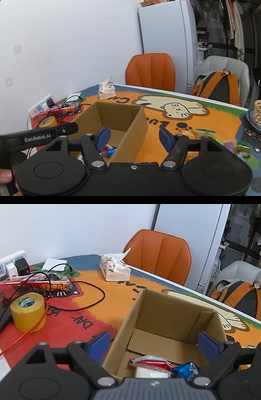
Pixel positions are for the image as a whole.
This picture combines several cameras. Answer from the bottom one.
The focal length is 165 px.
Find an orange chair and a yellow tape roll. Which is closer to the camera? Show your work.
Orange chair: at (160, 258), depth ≈ 118.2 cm
Yellow tape roll: at (27, 312), depth ≈ 23.7 cm
Depths: 23.7 < 118.2
Closer: yellow tape roll
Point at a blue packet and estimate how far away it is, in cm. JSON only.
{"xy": [185, 369], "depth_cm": 24.6}
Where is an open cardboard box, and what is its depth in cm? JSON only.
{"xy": [173, 315], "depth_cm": 33.0}
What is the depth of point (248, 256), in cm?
289.3
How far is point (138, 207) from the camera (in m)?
1.019
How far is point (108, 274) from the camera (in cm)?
54.1
